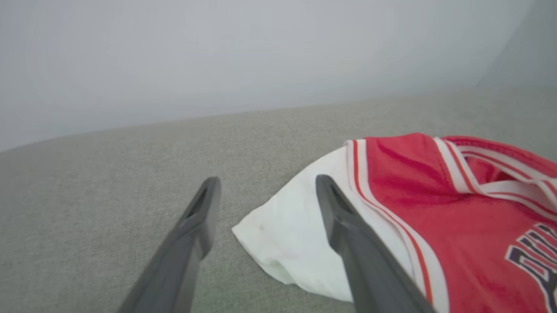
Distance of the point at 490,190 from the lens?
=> 23.9 cm.
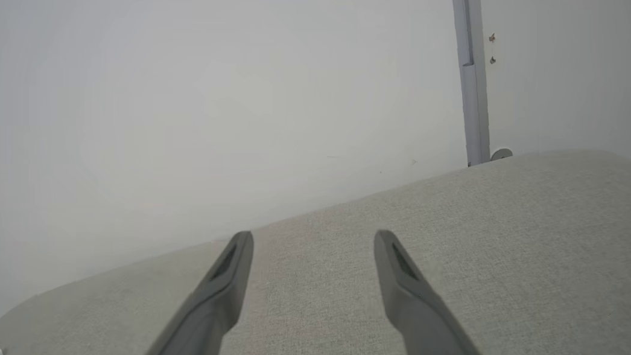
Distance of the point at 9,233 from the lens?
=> 59.3 cm.
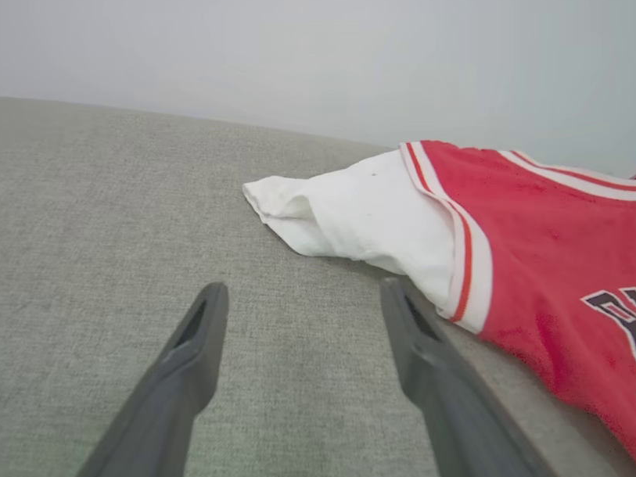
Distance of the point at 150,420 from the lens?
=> 6.4 cm.
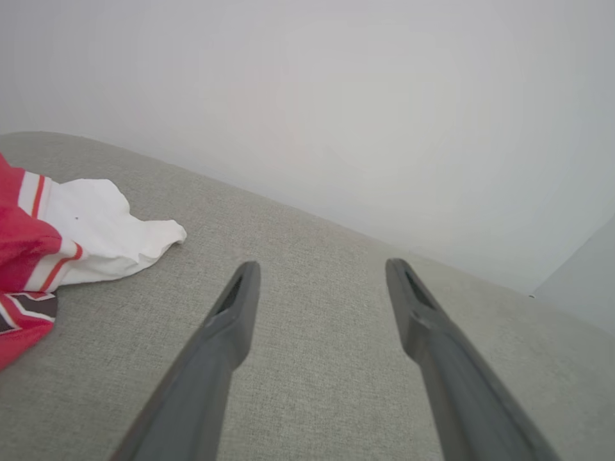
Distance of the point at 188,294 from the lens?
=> 26.6 cm.
